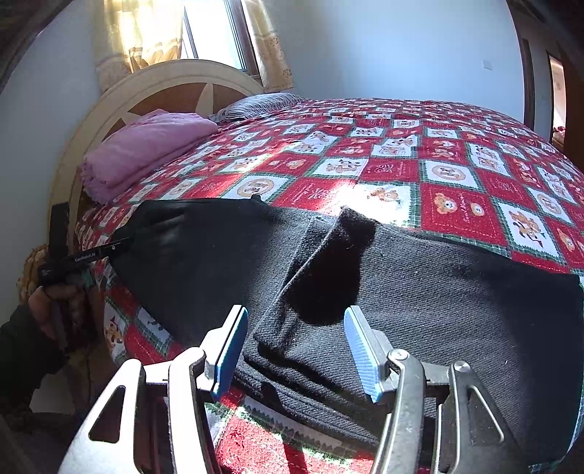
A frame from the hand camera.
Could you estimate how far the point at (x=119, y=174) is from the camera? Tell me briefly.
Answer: 53.6cm or so.
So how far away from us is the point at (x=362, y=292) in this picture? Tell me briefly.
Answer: 13.9cm.
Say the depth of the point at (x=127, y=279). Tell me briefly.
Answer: Depth: 23.0cm.
